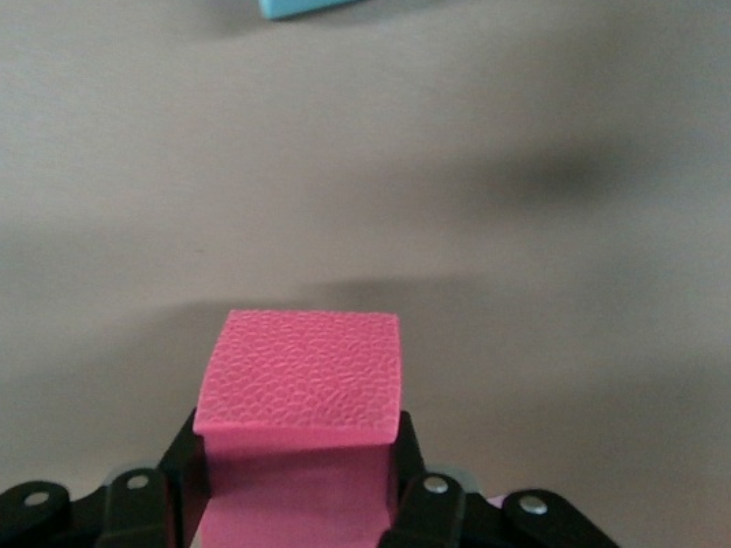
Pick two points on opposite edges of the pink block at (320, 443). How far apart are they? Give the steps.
Actual size ≈ 5.0 cm
Edges: (205, 443), (391, 443)
Size in the image = 391 − 205 = 186 px
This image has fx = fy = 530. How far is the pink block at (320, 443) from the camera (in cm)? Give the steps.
Depth = focal length × actual size / size in the image = 530 × 5.0 / 186 = 14.2 cm
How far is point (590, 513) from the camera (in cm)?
30.9
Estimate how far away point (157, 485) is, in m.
0.11
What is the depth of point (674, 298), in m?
0.29
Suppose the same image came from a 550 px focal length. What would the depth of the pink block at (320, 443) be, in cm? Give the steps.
Depth = focal length × actual size / size in the image = 550 × 5.0 / 186 = 14.8 cm
